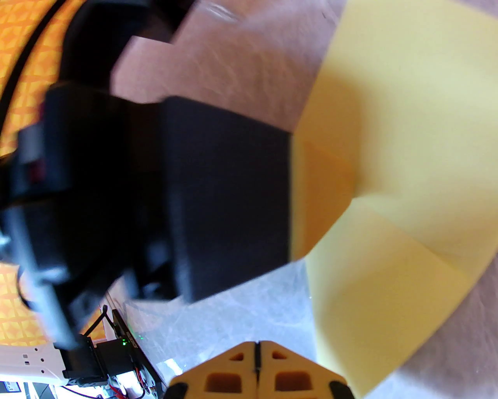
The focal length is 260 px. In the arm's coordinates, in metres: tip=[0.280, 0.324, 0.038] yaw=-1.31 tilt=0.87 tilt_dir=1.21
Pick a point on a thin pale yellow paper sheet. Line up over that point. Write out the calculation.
Thin pale yellow paper sheet: pixel (397, 136)
Where the gripper would land: (309, 316)
Error right in the picture ≈ 0.041 m
Error up in the picture ≈ 0.077 m
Picture right, in the arm's axes = (cos(yaw), sin(yaw)) = (cos(-1.31), sin(-1.31)) = (0.258, -0.966)
Picture up, in the arm's axes = (-sin(yaw), cos(yaw)) = (0.966, 0.258)
Move = error right × picture right + error up × picture up = 0.041 × (0.258, -0.966) + 0.077 × (0.966, 0.258) = (0.085, -0.020) m
New position = tip + move = (0.280, 0.324) + (0.085, -0.020) = (0.365, 0.304) m
Distance to move = √(0.085² + (-0.020)²) = 0.087 m
Lined up before the move (within 0.02 m)? 0.087 ≥ 0.02, so no
